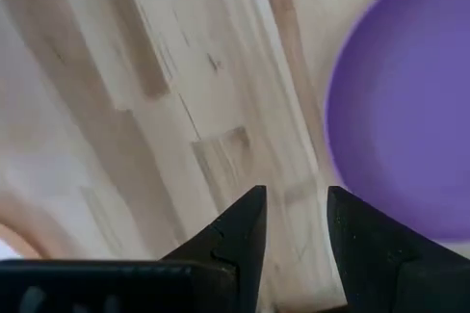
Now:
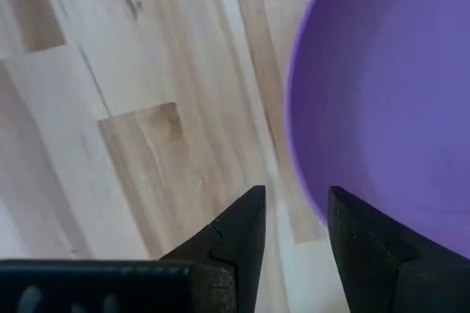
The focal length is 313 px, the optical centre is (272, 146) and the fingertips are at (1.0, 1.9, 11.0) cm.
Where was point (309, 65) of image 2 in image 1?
[340, 95]
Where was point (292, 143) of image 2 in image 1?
[331, 150]
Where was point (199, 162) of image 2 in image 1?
[263, 166]
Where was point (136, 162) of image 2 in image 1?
[218, 169]
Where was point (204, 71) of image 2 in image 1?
[264, 104]
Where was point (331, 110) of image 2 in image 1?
[355, 124]
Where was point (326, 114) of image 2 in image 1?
[352, 127]
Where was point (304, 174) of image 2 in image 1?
[340, 170]
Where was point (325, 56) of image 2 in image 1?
[350, 87]
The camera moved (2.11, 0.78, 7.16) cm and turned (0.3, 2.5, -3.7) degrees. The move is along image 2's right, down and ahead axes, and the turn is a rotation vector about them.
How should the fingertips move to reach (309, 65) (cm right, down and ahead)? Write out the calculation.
In image 1: (340, 95)
Lens distortion: small
With the camera's turn undone = (340, 95) rotated by (-0.3, -2.5, 3.7) degrees = (329, 101)
Shift in y = 101 − 65 = 36 px
Pixels from centre = 101 − 146 = -45 px
Depth = (focal length × move down − pixels from centre × move ahead) / shift = (313 × 0.78 − (-45) × 7.16) / 36 = (244.14 − (-322.2)) / 36 = 566.34 / 36 = 15.7 cm
Right of the camera = (x − centre x) × depth / focal length = (309 − 272) × 15.7 / 313 = 1.9 cm
Down from the camera = (y − centre y) × depth / focal length = (65 − 146) × 15.7 / 313 = -4.1 cm
Offset = (right, down, depth) − fingertips = (1.9, -4.1, 15.7) − (1.0, 1.9, 11.0) = (0.9, -6.0, 4.7) cm
Between the fingers? no
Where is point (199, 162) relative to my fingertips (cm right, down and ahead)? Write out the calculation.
In image 1: (263, 166)
Lens distortion: small
With the camera's turn undone = (263, 166) rotated by (-0.3, -2.5, 3.7) degrees = (248, 167)
Shift in x = 248 − 199 = 49 px
Pixels from centre = 248 − 272 = -24 px
Depth = (focal length × move right − pixels from centre × move ahead) / shift = (313 × 2.11 − (-24) × 7.16) / 49 = (660.43 − (-171.84)) / 49 = 832.27 / 49 = 17.0 cm
Right of the camera = (x − centre x) × depth / focal length = (199 − 272) × 17.0 / 313 = -4.0 cm
Down from the camera = (y − centre y) × depth / focal length = (162 − 146) × 17.0 / 313 = 0.9 cm
Offset = (right, down, depth) − fingertips = (-4.0, 0.9, 17.0) − (1.0, 1.9, 11.0) = (-5.0, -1.0, 6.0) cm
Between the fingers? no
